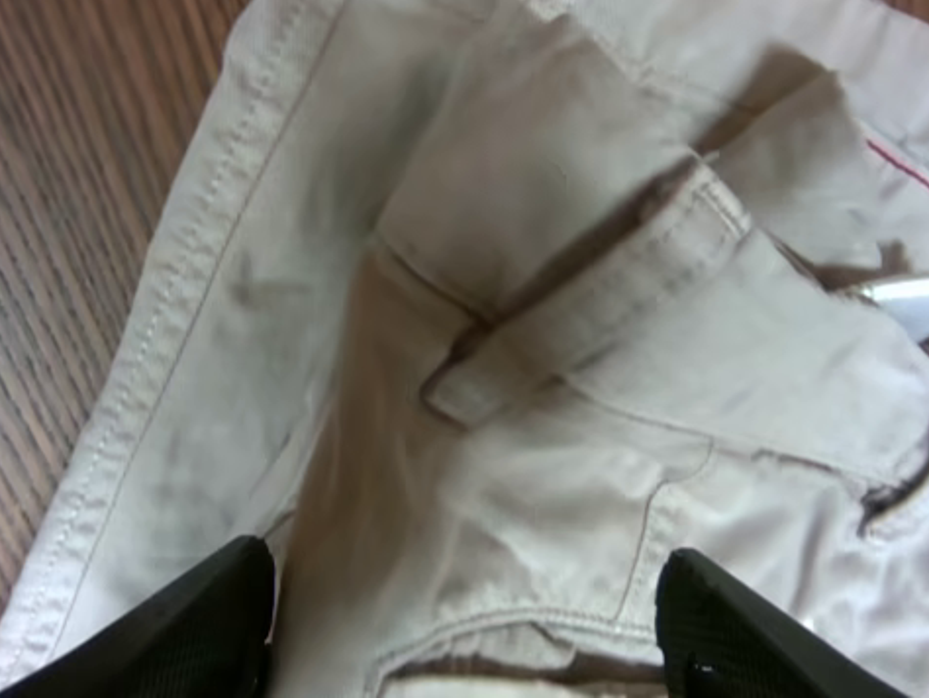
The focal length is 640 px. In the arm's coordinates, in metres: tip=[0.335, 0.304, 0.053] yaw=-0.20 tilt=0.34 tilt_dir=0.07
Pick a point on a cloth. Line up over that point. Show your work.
Cloth: pixel (347, 89)
Where the gripper would land: (383, 406)
Offset right in the image: about -0.004 m
Offset up in the image: about 0.068 m
Image right, in the arm's axes = (cos(yaw), sin(yaw)) = (cos(-0.20), sin(-0.20)) = (0.980, -0.199)
Image up, in the arm's axes = (-sin(yaw), cos(yaw)) = (0.199, 0.980)
Move = offset right * image right + offset up * image up = -0.004 * (0.980, -0.199) + 0.068 * (0.199, 0.980) = (0.010, 0.067) m
Target = tip + move = (0.335, 0.304) + (0.010, 0.067) = (0.345, 0.371) m
Distance to move = sqrt(0.010^2 + 0.067^2) = 0.068 m
Lined up already (within 0.02 m)? 0.068 >= 0.02, so no
